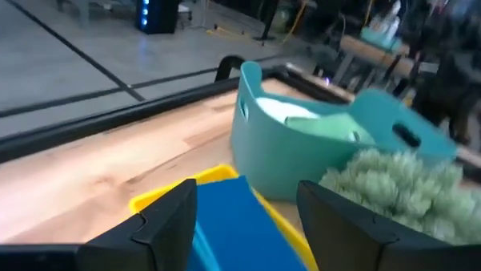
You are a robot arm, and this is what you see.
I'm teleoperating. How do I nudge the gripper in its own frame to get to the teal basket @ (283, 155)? Measured from the fingertips in the gripper frame, the teal basket @ (283, 155) lies 5.0 cm to the right, 4.9 cm down and 16.2 cm forward.
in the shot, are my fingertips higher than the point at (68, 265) Yep.
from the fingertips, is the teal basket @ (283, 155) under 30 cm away Yep.
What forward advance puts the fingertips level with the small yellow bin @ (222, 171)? Estimated 15.9 cm.
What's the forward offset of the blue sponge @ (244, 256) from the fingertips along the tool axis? Around 5.6 cm to go.
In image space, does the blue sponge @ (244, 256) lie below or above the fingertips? In the photo, the blue sponge @ (244, 256) is below the fingertips.
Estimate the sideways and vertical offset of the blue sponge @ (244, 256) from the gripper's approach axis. To line the gripper up with the blue sponge @ (244, 256) in its own frame, it should move 0.2 cm to the right and 8.6 cm down.
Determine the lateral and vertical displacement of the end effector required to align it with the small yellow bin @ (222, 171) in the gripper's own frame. You'd move 1.6 cm to the left and 6.6 cm down.
